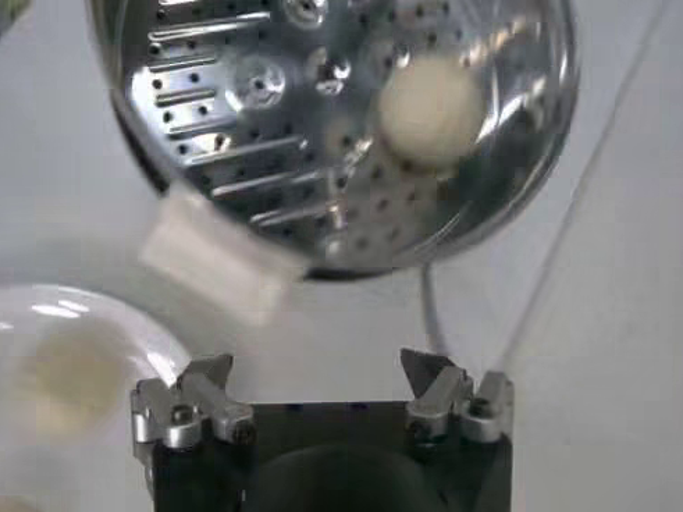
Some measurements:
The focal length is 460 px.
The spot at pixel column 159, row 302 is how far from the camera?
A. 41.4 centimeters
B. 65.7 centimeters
A. 41.4 centimeters
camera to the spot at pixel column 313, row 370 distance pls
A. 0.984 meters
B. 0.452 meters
B. 0.452 meters
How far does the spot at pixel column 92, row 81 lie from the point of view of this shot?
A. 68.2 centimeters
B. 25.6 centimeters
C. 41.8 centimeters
C. 41.8 centimeters
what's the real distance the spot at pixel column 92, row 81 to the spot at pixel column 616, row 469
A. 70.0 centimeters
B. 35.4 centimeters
A. 70.0 centimeters
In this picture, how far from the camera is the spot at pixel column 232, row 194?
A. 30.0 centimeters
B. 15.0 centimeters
A. 30.0 centimeters
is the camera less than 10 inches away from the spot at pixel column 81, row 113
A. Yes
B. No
B. No
